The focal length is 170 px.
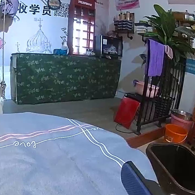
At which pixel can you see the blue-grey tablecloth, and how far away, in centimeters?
[42, 167], 33.5 centimeters

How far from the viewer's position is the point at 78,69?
266.6cm

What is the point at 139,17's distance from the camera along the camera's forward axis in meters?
2.769

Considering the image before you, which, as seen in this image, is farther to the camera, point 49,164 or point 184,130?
point 184,130

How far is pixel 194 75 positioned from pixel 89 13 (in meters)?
2.109

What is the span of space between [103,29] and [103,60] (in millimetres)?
824

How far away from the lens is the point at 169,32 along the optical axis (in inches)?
83.39

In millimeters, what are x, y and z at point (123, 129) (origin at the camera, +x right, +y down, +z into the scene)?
(298, 347, 1871)

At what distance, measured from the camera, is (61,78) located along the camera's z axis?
2503 millimetres

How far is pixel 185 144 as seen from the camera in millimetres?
1964

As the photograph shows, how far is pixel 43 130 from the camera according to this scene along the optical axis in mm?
505

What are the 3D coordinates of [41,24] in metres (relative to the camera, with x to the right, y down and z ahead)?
(-0.869, -1.259, 2.546)

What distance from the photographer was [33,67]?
2231 mm

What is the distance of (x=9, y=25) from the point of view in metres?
2.217

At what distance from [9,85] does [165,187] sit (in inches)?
103.73

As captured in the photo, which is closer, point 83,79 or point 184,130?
point 184,130

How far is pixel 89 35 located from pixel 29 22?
1.161 metres

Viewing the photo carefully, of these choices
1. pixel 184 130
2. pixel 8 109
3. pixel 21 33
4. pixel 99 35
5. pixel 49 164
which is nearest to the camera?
pixel 49 164
